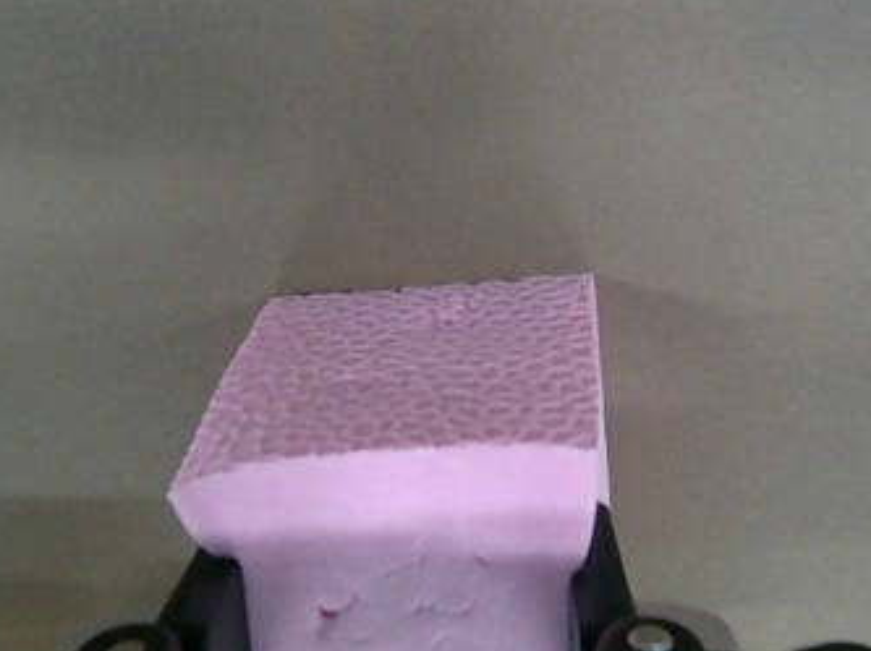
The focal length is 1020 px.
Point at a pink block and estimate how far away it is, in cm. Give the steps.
Position in the image: (396, 466)
Edges: (240, 559), (587, 539)
Size in the image = √((587 − 240)² + (559 − 539)²) = 348 px
Physical size ≈ 4.7 cm
Distance = focal length × physical size / size in the image = 1020 × 4.7 / 348 = 13.8 cm
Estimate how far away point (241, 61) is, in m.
0.177
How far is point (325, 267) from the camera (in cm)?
18.7
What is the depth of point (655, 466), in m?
0.193
